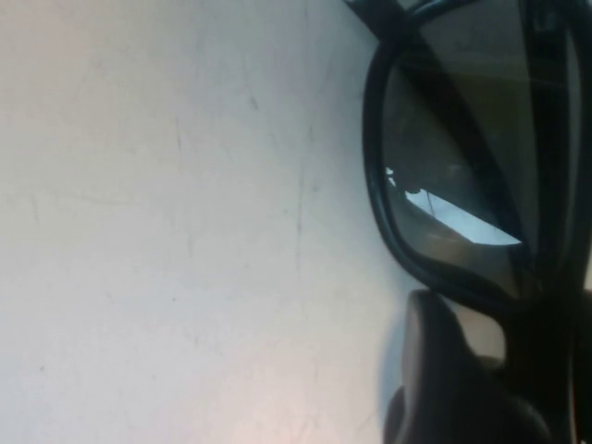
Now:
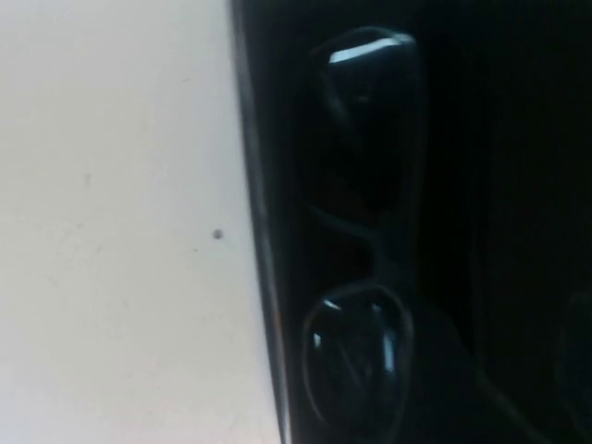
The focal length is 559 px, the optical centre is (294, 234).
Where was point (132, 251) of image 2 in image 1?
out of view
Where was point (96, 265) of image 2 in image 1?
out of view
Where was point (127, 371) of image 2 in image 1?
out of view
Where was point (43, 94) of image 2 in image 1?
out of view
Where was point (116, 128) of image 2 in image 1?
out of view
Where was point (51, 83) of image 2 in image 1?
out of view
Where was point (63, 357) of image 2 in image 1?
out of view
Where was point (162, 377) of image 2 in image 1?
out of view
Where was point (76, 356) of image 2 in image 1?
out of view
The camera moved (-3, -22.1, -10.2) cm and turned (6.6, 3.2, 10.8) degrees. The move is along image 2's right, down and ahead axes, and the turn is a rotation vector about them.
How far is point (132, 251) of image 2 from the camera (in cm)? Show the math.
Match in image 1: out of view, so can't triangulate
Depth by eye ~ 18.8 cm
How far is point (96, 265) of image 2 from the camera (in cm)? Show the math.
Match in image 1: out of view, so can't triangulate
Depth by eye ~ 18.8 cm
